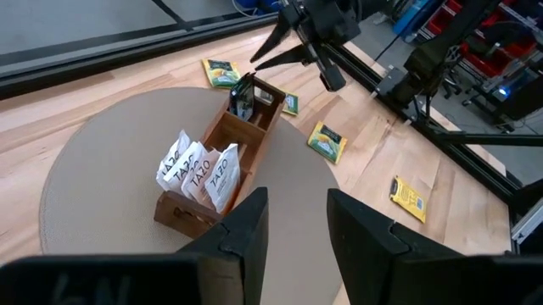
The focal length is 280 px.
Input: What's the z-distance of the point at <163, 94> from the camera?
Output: About 0.412 m.
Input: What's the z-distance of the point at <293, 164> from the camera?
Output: About 0.438 m.
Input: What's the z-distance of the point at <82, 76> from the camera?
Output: About 0.372 m.
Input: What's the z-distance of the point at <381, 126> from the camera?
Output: About 0.619 m.
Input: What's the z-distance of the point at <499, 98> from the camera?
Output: About 3.367 m.
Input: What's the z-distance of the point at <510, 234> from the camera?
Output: About 0.578 m.
